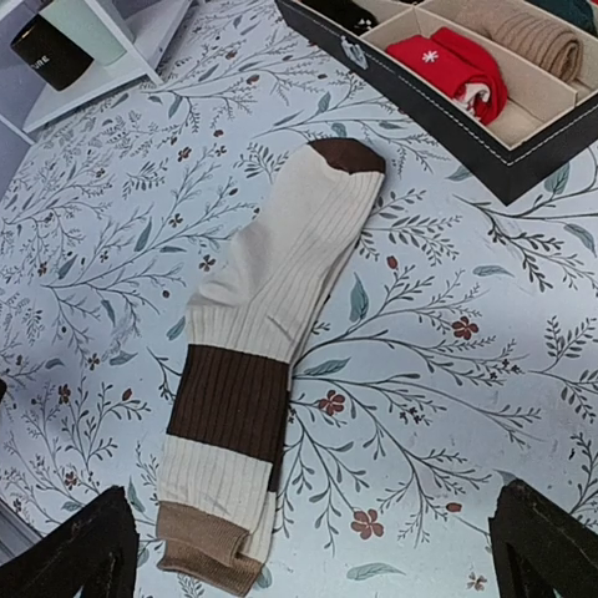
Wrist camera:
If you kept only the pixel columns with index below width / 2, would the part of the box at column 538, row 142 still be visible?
No.
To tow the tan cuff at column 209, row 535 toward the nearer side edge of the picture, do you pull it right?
No.
